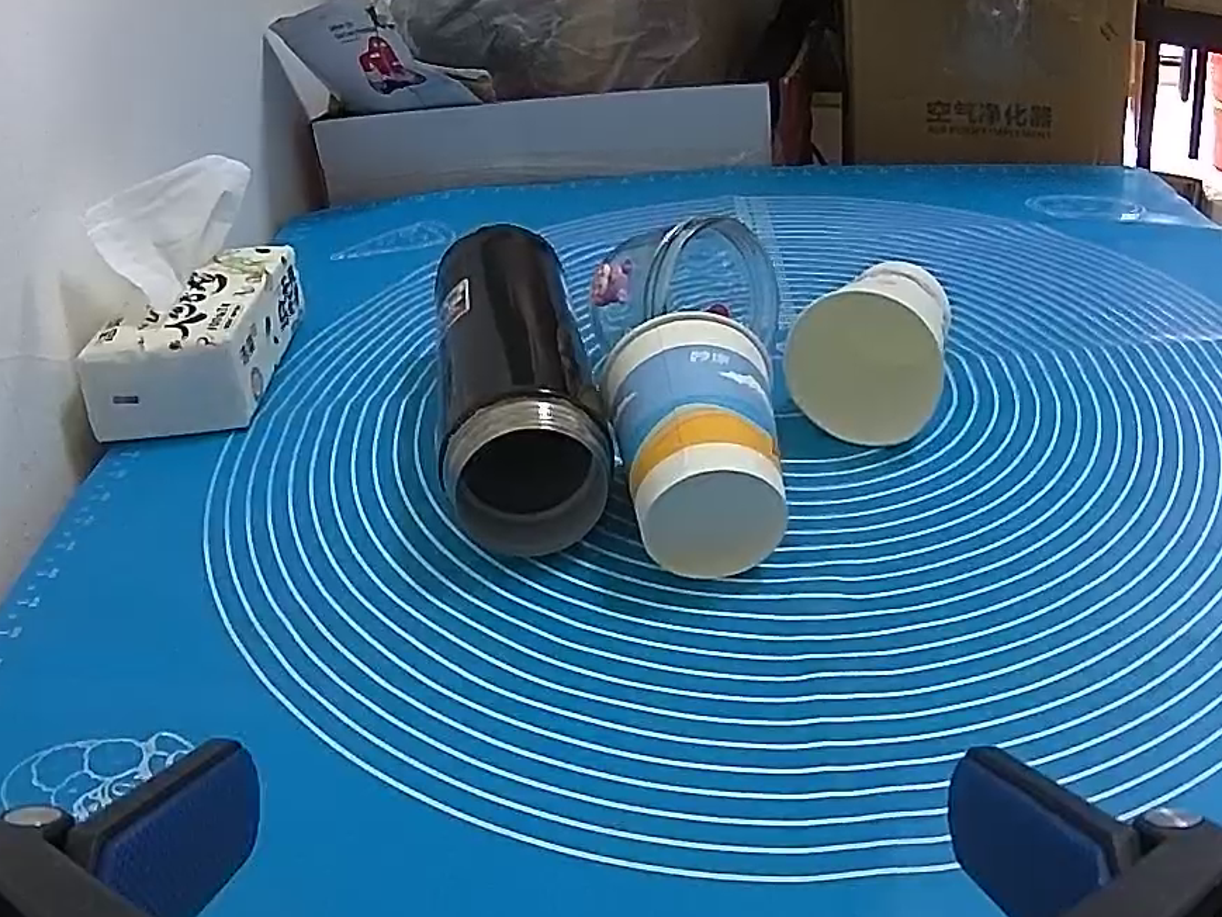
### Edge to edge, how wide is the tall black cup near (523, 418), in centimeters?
6.1cm

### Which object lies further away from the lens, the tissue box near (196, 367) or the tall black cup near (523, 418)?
the tissue box

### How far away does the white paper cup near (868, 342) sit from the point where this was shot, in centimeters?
42.5cm

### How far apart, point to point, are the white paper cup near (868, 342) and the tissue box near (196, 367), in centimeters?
31.8cm

